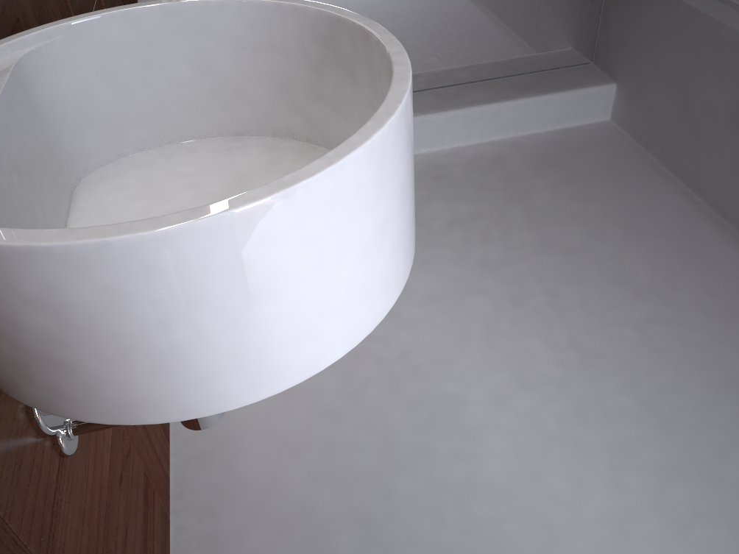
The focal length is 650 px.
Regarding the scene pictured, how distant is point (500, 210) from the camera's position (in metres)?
1.83

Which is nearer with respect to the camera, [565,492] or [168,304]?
[168,304]

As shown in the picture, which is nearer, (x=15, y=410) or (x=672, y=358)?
(x=15, y=410)

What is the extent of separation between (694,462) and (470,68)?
140 cm

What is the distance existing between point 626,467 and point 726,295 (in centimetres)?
57

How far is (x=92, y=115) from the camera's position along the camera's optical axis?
2.27 feet

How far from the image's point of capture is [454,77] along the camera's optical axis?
2.13m

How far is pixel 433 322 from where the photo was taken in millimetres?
1511

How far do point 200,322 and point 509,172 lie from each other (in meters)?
1.68

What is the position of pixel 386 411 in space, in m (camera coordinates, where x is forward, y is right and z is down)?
(1.33, 0.04, 0.27)

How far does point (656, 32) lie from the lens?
1.85 metres

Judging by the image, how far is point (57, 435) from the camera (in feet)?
2.34

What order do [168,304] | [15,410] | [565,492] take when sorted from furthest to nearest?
1. [565,492]
2. [15,410]
3. [168,304]

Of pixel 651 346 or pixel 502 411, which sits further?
pixel 651 346

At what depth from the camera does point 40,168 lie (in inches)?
23.8

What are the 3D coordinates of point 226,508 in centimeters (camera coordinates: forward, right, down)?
(119, -26, 42)

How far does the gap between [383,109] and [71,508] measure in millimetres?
579

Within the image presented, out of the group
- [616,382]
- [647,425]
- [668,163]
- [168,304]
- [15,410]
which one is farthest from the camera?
[668,163]

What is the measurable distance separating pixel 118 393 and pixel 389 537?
803 millimetres

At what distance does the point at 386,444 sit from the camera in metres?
1.27

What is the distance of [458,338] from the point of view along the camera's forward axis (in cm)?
147

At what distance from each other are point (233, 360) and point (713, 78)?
1655mm

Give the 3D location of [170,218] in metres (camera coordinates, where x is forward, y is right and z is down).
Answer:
(0.37, -0.11, -0.03)
